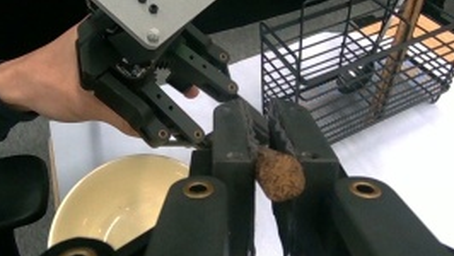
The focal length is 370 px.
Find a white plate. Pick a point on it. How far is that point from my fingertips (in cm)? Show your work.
Where the fingertips would meet: pixel (253, 130), depth ≈ 11.2 cm
White plate: pixel (111, 207), depth ≈ 29.7 cm
Forward = object depth - fingertip depth = 29.7 - 11.2 = 18.5 cm
Right of the fingertips ≈ -9.9 cm
Down from the fingertips ≈ 7.3 cm
Distance = sqrt(forward^2 + right^2 + down^2) = sqrt(18.5^2 + (-9.9)^2 + 7.3^2) = 22.2 cm
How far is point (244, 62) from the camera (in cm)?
51.7
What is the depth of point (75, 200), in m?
0.262
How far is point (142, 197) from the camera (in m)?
0.307
